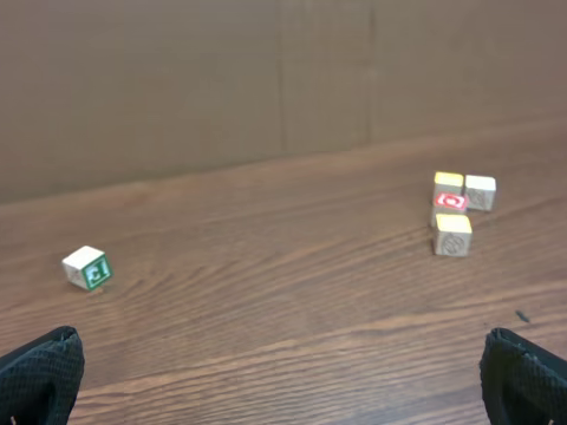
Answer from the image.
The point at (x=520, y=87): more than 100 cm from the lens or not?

No.

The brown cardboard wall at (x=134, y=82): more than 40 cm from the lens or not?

Yes.

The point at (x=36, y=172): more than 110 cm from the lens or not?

No.

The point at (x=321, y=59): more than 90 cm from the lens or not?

No.

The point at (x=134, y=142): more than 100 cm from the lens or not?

No.

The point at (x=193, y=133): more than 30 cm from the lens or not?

Yes.

